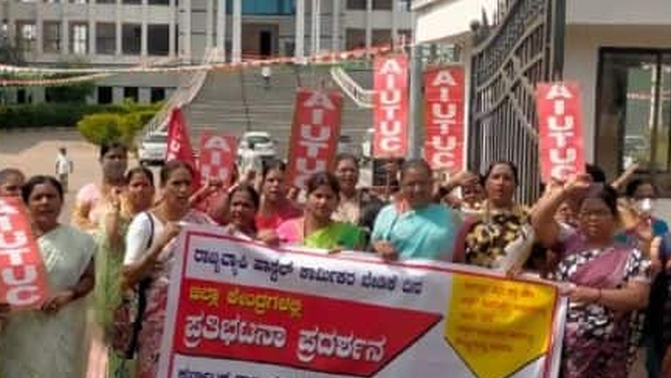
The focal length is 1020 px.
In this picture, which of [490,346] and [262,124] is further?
[262,124]

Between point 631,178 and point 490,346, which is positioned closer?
point 490,346

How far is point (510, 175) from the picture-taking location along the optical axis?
15.3 ft

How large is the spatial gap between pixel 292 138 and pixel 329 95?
16.4 inches

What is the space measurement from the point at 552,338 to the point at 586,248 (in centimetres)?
40

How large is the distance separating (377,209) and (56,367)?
1.92 metres

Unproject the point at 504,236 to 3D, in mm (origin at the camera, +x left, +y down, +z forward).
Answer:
(-720, 200, 4473)

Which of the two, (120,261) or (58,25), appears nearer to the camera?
(120,261)

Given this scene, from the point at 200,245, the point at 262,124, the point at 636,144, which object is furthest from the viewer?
the point at 262,124

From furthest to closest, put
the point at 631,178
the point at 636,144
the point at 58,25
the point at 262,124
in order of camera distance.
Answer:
the point at 58,25
the point at 262,124
the point at 636,144
the point at 631,178

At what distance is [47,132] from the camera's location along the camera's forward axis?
108 feet

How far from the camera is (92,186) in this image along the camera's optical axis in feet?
19.6

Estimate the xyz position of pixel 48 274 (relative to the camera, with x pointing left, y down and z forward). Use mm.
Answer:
(1189, 358, 4191)

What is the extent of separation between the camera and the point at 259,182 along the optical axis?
598 centimetres

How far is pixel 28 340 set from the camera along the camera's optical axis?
166 inches

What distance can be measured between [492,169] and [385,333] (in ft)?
3.17

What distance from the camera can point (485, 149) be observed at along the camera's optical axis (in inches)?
350

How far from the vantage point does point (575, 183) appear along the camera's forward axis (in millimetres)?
4351

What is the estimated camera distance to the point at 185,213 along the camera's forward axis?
4472 millimetres

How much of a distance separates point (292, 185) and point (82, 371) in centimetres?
214

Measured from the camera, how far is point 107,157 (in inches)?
236

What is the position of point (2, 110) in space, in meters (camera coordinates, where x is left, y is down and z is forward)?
(10.51, -2.46, 31.56)

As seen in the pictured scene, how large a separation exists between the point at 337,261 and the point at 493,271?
64 centimetres
